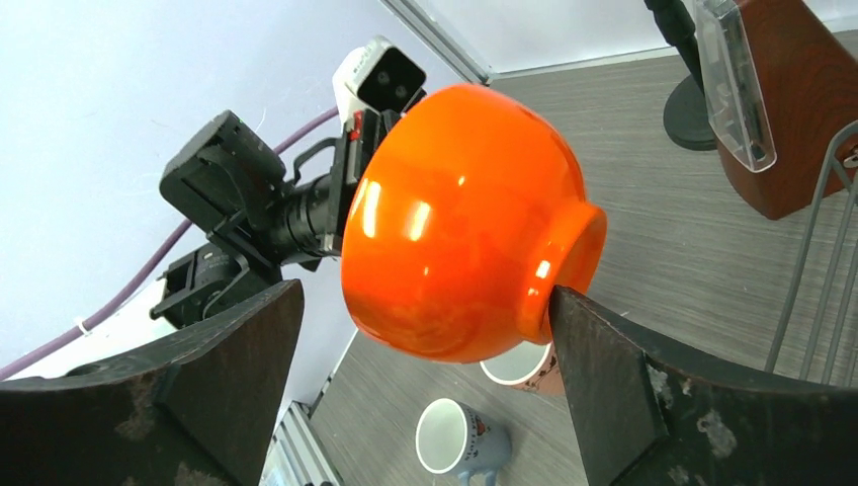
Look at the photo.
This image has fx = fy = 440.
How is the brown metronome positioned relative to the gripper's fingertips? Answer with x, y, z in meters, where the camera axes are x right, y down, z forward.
[0.231, -0.132, 0.135]
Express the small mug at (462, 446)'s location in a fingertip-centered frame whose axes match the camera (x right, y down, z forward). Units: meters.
[0.032, 0.167, 0.249]
